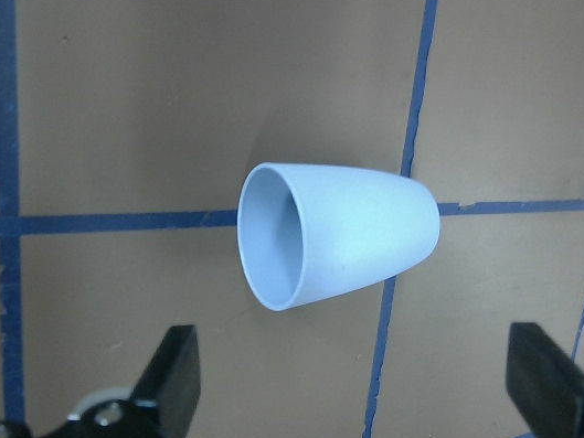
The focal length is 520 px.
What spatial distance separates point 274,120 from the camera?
0.31 m

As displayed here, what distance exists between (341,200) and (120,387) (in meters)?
0.18

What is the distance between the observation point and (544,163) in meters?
0.41

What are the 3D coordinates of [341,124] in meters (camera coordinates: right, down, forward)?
(0.032, -0.061, 0.327)

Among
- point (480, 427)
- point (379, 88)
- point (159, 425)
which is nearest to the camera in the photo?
point (159, 425)

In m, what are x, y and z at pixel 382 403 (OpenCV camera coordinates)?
(0.072, 0.146, 0.408)

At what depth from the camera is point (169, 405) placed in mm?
119

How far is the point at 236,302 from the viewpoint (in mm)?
330

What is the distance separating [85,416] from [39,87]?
0.661 ft

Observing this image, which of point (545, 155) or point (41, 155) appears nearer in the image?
point (41, 155)

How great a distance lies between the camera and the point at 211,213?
30.7 centimetres

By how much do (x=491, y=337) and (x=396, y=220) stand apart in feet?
0.74

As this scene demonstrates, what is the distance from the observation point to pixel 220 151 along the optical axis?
29.9 centimetres

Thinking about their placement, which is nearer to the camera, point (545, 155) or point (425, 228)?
point (425, 228)

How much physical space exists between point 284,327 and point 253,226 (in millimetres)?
89

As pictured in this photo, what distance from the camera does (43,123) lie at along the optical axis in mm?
258

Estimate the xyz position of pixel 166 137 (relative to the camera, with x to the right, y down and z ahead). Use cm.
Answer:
(-6.9, -4.5, 28.5)

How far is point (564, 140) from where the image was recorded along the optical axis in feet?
1.37

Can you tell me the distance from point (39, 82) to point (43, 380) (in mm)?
160

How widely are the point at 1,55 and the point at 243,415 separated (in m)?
0.26

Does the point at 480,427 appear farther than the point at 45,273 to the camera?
Yes

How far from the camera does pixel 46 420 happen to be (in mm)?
299

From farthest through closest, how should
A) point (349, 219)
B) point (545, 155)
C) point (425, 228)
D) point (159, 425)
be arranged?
point (545, 155) > point (425, 228) > point (349, 219) > point (159, 425)
